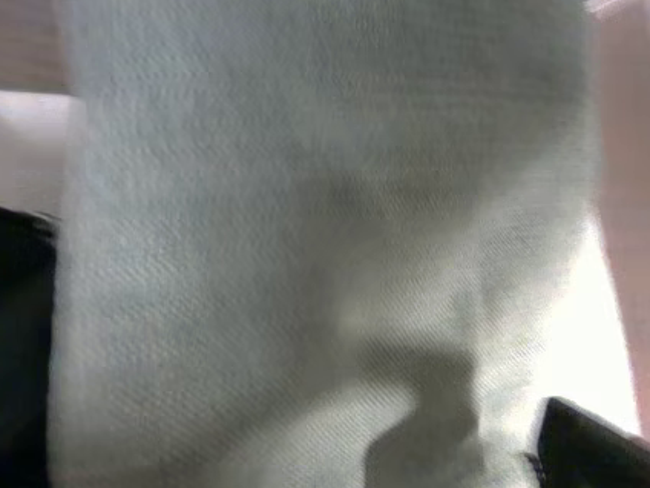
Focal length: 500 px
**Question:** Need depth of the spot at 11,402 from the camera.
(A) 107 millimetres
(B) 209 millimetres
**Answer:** A

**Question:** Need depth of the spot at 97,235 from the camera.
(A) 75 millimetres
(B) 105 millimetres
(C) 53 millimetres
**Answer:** A

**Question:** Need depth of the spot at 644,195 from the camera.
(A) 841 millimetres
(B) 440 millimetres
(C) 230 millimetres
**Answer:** B

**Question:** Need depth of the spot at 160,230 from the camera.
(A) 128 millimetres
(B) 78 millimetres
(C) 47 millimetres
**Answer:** B

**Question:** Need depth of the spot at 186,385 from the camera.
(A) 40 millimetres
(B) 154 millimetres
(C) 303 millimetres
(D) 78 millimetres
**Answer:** D

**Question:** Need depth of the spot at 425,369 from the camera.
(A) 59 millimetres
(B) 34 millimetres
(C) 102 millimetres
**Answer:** C

